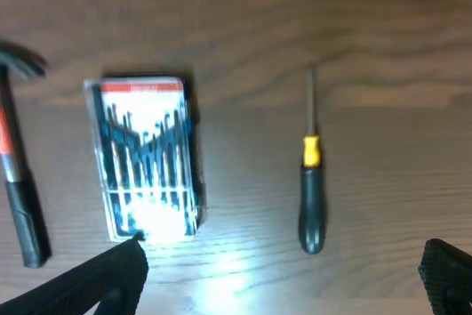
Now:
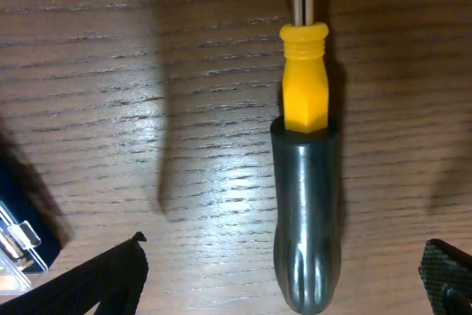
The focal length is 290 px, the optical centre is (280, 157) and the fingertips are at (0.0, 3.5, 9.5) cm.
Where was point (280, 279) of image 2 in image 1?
[300, 237]
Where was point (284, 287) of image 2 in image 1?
[301, 239]
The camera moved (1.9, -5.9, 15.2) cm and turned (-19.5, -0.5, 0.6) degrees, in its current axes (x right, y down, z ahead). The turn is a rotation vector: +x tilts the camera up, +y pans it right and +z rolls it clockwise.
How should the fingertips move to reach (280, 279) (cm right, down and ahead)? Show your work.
Match in image 1: (300, 237)
Lens distortion: small
With the camera's turn undone = (300, 237) rotated by (19.5, 0.5, -0.6) degrees = (302, 136)
Shift in y = 136 - 279 = -143 px
Pixels from centre = 136 - 157 = -21 px
Depth = (focal length * move down - pixels from centre * move ahead) / shift = (290 * (-5.9) - (-21) * 15.2) / (-143) = (-1711 - (-319.2)) / (-143) = -1391.8 / (-143) = 9.7 cm
Right of the camera = (x - centre x) * depth / focal length = (280 - 280) * 9.7 / 290 = 0.0 cm
Down from the camera = (y - centre y) * depth / focal length = (279 - 157) * 9.7 / 290 = 4.1 cm
Offset = (right, down, depth) - fingertips = (0.0, 4.1, 9.7) - (0.0, 3.5, 9.5) = (0.0, 0.6, 0.2) cm
Would closing now pinch that exact spot? yes
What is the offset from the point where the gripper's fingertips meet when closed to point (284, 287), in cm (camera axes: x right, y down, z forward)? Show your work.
Match in image 1: (301, 239)
Lens distortion: small
With the camera's turn undone = (301, 239) rotated by (19.5, 0.5, -0.6) degrees = (303, 138)
Shift in y = 138 - 287 = -149 px
Pixels from centre = 138 - 157 = -19 px
Depth = (focal length * move down - pixels from centre * move ahead) / shift = (290 * (-5.9) - (-19) * 15.2) / (-149) = (-1711 - (-288.8)) / (-149) = -1422.2 / (-149) = 9.5 cm
Right of the camera = (x - centre x) * depth / focal length = (284 - 280) * 9.5 / 290 = 0.1 cm
Down from the camera = (y - centre y) * depth / focal length = (287 - 157) * 9.5 / 290 = 4.3 cm
Offset = (right, down, depth) - fingertips = (0.1, 4.3, 9.5) - (0.0, 3.5, 9.5) = (0.1, 0.8, 0.0) cm
Would closing now pinch that exact spot? yes
